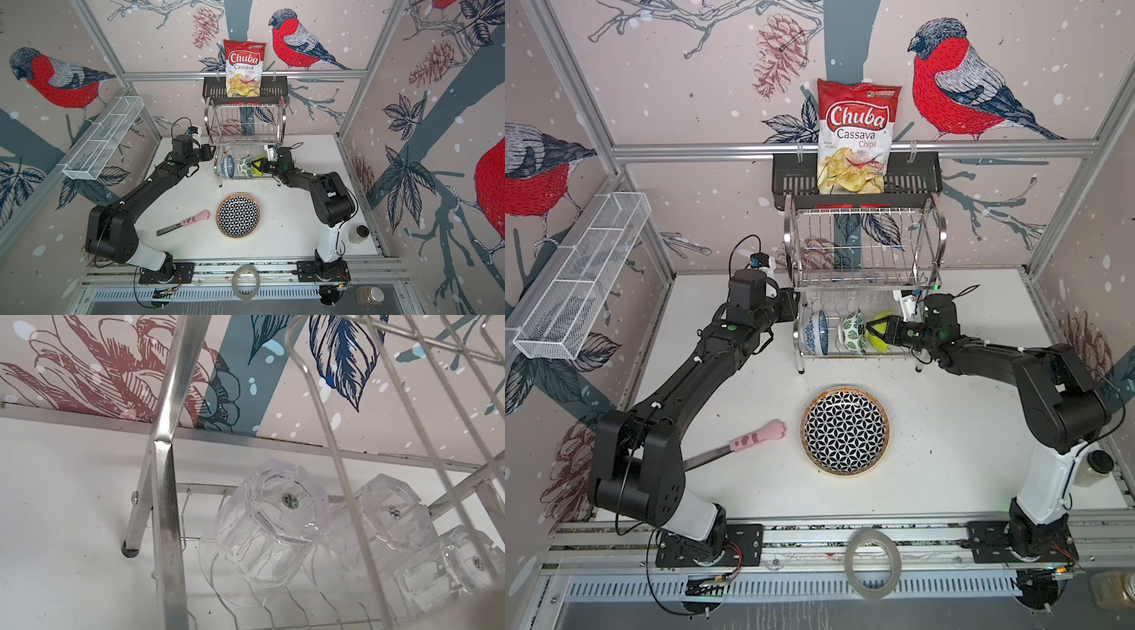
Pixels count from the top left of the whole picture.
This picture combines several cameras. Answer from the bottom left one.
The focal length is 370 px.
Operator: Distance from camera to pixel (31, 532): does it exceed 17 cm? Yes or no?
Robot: Yes
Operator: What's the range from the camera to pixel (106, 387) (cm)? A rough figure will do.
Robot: 42 cm
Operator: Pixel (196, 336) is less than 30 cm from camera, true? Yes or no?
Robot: Yes
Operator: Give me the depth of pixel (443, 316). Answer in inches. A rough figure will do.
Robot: 18 in
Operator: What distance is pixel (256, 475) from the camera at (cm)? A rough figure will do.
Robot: 27 cm
